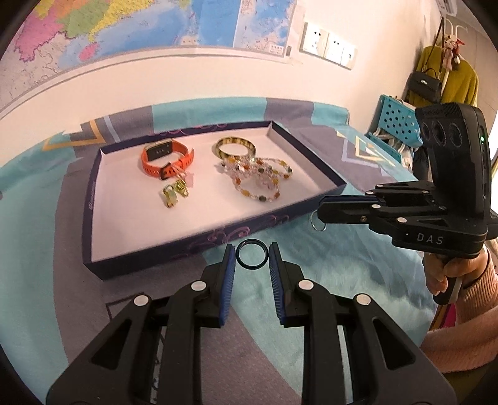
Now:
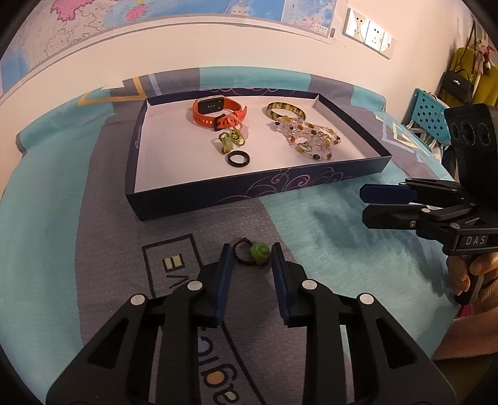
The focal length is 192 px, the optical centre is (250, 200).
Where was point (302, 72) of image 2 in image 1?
[258, 96]
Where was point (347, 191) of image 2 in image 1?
[294, 232]
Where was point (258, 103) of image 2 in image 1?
[208, 140]
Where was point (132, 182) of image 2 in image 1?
[88, 250]
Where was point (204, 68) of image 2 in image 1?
[157, 105]
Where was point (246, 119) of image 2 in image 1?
[194, 162]
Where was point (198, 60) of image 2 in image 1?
[150, 98]
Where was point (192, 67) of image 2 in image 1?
[145, 105]
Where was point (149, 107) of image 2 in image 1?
[104, 155]
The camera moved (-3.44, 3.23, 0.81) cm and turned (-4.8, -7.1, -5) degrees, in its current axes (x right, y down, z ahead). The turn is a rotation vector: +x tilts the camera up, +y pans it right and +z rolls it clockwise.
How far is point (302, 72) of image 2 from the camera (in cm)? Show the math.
Same point in image 1: (258, 96)
Lens distortion: too large to triangulate
Depth ≈ 36.3 cm
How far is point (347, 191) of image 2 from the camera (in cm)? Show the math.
Same point in image 1: (294, 232)
Lens distortion: too large to triangulate
Depth ≈ 18.6 cm
